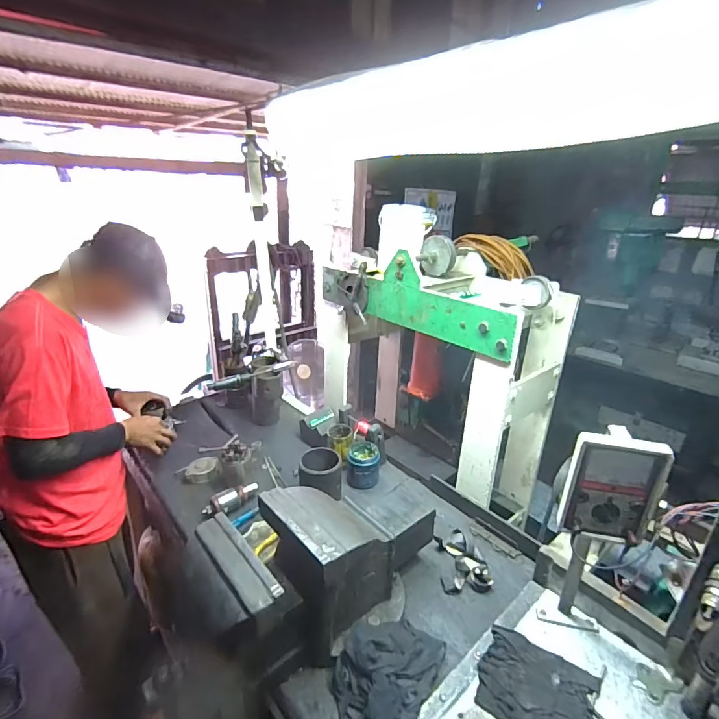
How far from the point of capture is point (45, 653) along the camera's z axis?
4.775 feet

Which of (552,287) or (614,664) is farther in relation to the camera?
(552,287)

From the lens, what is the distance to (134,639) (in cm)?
117.1

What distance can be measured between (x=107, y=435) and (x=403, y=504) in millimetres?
750

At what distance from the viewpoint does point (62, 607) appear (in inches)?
42.75

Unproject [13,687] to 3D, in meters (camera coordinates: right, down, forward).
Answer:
(-1.150, 1.090, 1.383)

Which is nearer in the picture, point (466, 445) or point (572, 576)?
point (572, 576)

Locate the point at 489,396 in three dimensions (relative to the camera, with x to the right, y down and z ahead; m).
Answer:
(0.347, 0.100, 1.110)

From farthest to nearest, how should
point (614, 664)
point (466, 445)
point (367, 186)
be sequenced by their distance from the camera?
1. point (367, 186)
2. point (466, 445)
3. point (614, 664)

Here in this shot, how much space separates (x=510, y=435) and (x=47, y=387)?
1.36 m

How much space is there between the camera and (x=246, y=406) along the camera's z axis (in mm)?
1579

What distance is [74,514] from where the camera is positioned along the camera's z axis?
1.02 m

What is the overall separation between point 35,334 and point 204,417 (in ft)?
2.47

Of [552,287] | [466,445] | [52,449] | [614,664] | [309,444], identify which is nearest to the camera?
[614,664]

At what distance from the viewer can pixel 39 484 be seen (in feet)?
3.21

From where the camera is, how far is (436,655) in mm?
753

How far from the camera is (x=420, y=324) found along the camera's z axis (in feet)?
3.99

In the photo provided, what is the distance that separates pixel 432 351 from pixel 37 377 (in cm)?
108.3

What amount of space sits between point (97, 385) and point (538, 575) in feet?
3.75

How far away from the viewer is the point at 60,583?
3.490ft

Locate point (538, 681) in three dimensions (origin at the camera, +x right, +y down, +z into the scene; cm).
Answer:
(30.0, 54.1, 69.9)

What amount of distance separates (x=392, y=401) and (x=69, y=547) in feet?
4.17

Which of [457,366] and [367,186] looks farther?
[367,186]
